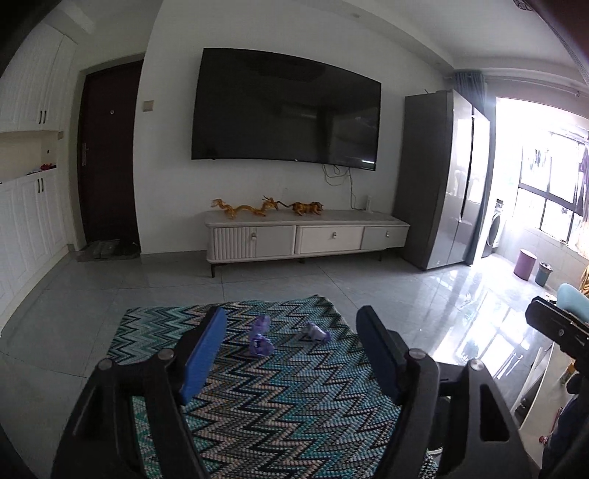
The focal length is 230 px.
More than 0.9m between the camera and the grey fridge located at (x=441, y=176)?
yes
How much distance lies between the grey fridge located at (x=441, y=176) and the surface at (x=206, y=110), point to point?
roughly 1.98m
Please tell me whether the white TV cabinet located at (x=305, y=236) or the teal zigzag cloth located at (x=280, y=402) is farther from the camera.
the white TV cabinet
